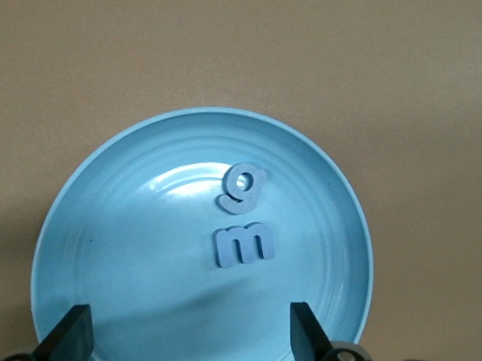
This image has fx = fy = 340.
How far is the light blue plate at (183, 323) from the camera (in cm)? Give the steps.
Real span: about 19.0 cm
Edge pixels: (36, 249), (371, 249)
Span in pixels = 371 - 36 = 335 px
Distance from the camera = focal length * real span / span in pixels = 340 * 19.0 / 335 = 19.3 cm
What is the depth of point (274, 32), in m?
0.22
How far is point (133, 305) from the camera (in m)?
0.20
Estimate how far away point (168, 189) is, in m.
0.20
